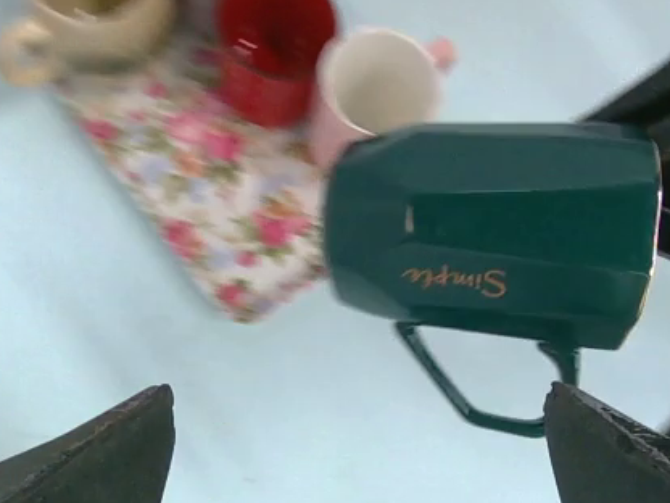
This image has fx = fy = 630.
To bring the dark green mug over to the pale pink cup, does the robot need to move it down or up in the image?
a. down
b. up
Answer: b. up
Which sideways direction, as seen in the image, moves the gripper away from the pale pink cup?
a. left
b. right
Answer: a. left
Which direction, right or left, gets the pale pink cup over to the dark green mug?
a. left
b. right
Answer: b. right
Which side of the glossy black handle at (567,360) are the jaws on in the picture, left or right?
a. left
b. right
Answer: a. left
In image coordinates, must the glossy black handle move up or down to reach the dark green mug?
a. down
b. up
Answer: b. up
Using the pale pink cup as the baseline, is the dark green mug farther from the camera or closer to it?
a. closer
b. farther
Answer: a. closer
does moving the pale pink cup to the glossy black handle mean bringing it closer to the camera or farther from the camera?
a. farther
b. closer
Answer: b. closer
